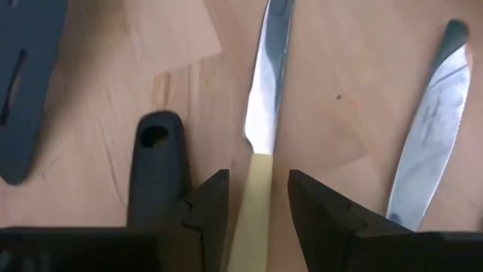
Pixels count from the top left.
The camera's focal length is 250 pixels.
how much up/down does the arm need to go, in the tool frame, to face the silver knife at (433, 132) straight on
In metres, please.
up by 0.018 m
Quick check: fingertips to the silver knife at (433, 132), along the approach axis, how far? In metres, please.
0.012 m
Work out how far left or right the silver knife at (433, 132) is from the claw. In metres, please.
right by 0.080 m
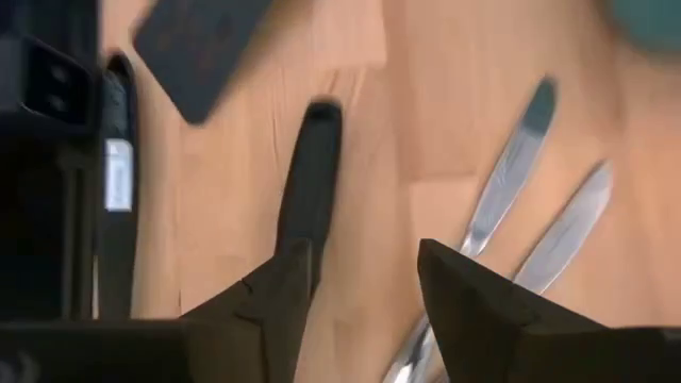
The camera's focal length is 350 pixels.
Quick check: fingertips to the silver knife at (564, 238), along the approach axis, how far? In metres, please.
0.083 m
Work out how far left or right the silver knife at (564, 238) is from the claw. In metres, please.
right by 0.122 m
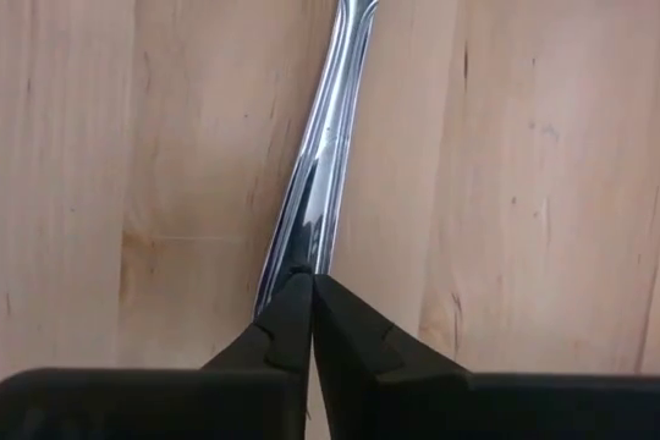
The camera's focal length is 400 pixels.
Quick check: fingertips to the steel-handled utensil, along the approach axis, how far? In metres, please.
0.007 m
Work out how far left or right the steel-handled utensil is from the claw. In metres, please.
left by 0.003 m
